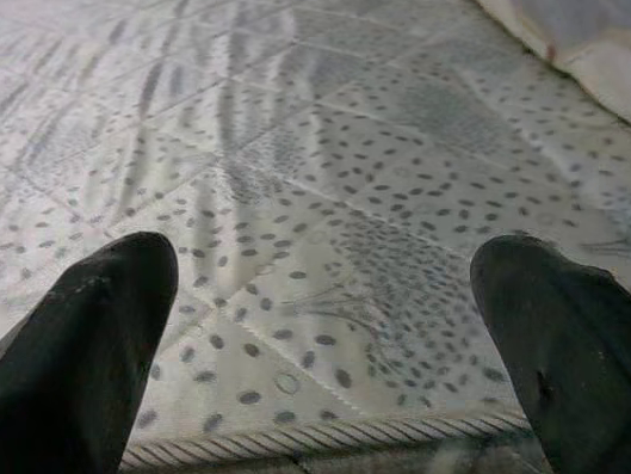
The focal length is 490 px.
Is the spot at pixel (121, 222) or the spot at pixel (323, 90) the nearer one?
The spot at pixel (121, 222)

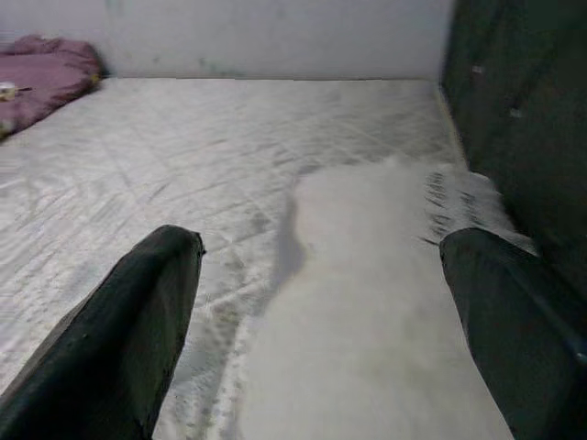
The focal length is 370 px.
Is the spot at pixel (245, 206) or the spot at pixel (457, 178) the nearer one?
The spot at pixel (457, 178)

